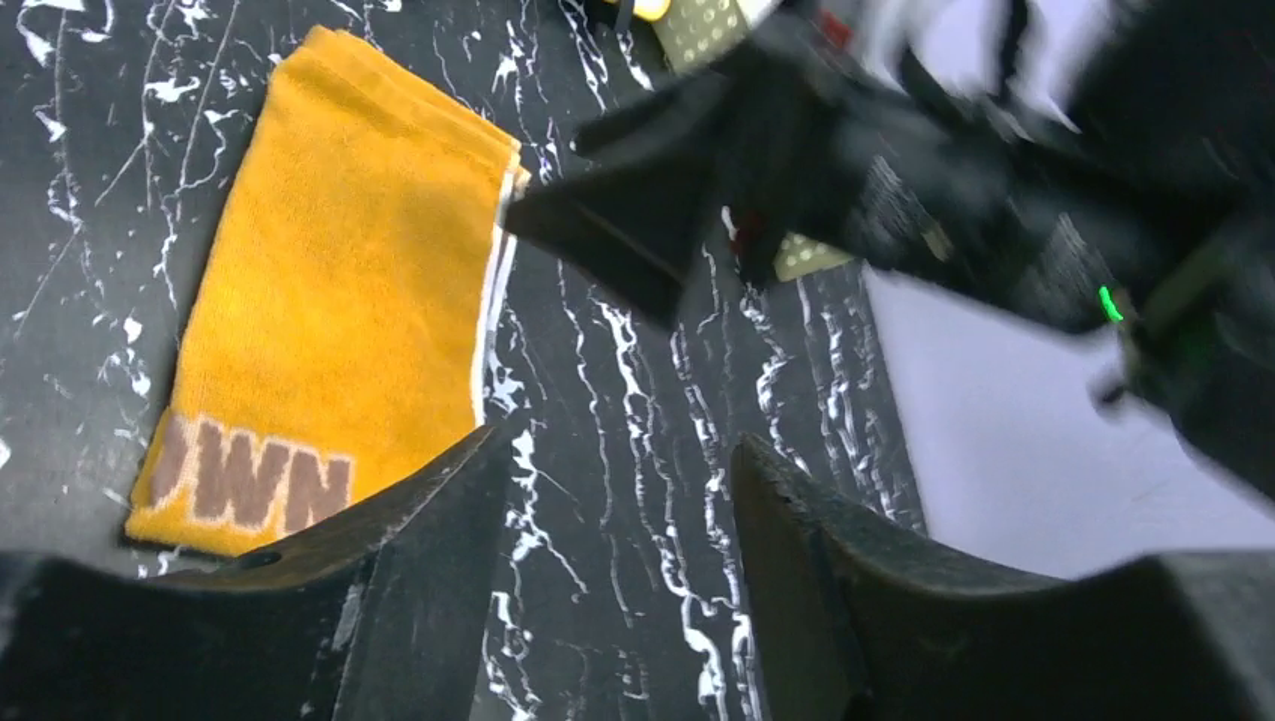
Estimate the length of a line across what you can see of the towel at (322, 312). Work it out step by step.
Real size ≈ 12.6 cm
Edge pixels: (204, 274), (482, 364)
Size in the image = √((482 − 204)² + (364 − 274)²) = 292 px
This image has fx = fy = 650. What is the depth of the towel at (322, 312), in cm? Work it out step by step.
Distance from the camera = focal length × real size ÷ size in the image = 650 × 12.6 ÷ 292 = 28.0 cm
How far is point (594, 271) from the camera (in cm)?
22.7
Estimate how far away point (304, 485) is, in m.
0.26
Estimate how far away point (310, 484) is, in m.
0.27
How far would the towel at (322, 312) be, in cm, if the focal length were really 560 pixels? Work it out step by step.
Distance from the camera = focal length × real size ÷ size in the image = 560 × 12.6 ÷ 292 = 24.2 cm
